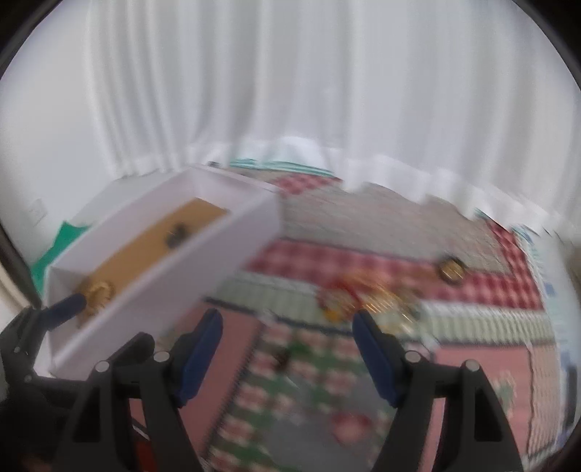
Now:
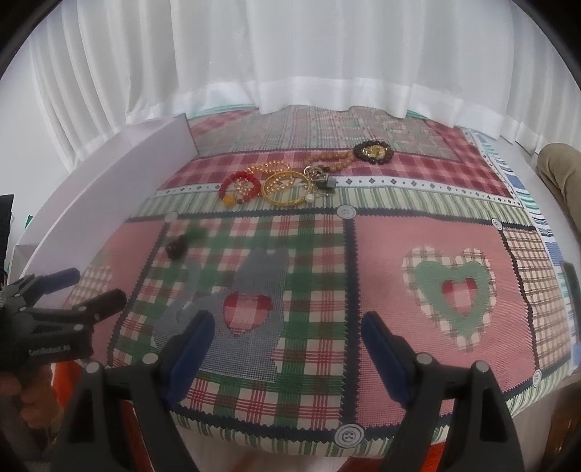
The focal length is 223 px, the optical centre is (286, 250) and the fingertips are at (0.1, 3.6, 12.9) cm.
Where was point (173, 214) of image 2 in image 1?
[267, 313]
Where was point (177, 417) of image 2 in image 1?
out of view
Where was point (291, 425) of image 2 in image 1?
out of view
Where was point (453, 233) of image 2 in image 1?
[498, 360]
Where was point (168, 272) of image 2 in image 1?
[272, 383]
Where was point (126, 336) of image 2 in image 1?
[228, 440]
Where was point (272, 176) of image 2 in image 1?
[371, 292]
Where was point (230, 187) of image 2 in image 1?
[330, 297]
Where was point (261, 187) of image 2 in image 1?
[362, 305]
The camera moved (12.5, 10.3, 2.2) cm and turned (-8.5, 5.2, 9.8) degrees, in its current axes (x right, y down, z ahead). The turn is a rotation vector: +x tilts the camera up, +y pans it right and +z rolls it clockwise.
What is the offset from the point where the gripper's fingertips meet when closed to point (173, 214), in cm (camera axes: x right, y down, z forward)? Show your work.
Match in image 1: (267, 313)
Lens distortion: too large to triangulate
Estimated depth ≈ 29.9 cm
Right of the camera ≈ -16.9 cm
Down from the camera ≈ -5.4 cm
From the fingertips = (right, down, depth) - fingertips = (-16.9, -5.4, 29.9) - (0.1, 3.6, 12.9) = (-17.0, -9.0, 17.0) cm
Between the fingers? no
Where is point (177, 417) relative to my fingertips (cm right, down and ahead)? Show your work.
Match in image 1: out of view, so can't triangulate
Estimated depth ≈ 13.8 cm
Right of the camera ≈ -9.7 cm
Down from the camera ≈ 14.8 cm
From the fingertips = (right, down, depth) - fingertips = (-9.7, 14.8, 13.8) - (0.1, 3.6, 12.9) = (-9.8, 11.2, 0.9) cm
Between the fingers? no
